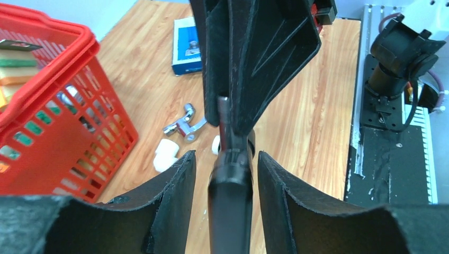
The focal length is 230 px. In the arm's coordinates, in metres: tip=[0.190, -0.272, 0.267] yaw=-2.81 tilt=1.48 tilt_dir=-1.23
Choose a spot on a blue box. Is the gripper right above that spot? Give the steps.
Blue box: at (186, 63)
Where the gripper would land: (226, 155)
Error right in the image ≈ -0.128 m
Error up in the image ≈ 0.358 m
Image right, in the arm's axes = (cos(yaw), sin(yaw)) = (cos(-2.81), sin(-2.81)) = (-0.946, -0.326)
Image up, in the arm's axes = (-sin(yaw), cos(yaw)) = (0.326, -0.946)
Move = error right × image right + error up × image up = -0.128 × (-0.946, -0.326) + 0.358 × (0.326, -0.946) = (0.238, -0.297) m
Target = tip + move = (0.190, -0.272) + (0.238, -0.297) = (0.428, -0.569) m
Distance to move = √(0.238² + (-0.297)²) = 0.381 m
Lined up (within 0.02 m)? 0.381 ≥ 0.02, so no
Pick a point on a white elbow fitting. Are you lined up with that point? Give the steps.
White elbow fitting: at (167, 149)
Where the gripper would land: (226, 155)
Error right in the image ≈ -0.141 m
Error up in the image ≈ 0.133 m
Image right, in the arm's axes = (cos(yaw), sin(yaw)) = (cos(-2.81), sin(-2.81)) = (-0.946, -0.326)
Image up, in the arm's axes = (-sin(yaw), cos(yaw)) = (0.326, -0.946)
Move = error right × image right + error up × image up = -0.141 × (-0.946, -0.326) + 0.133 × (0.326, -0.946) = (0.177, -0.080) m
Target = tip + move = (0.190, -0.272) + (0.177, -0.080) = (0.367, -0.352) m
Distance to move = √(0.177² + (-0.080)²) = 0.194 m
Lined up (within 0.02 m)? 0.194 ≥ 0.02, so no
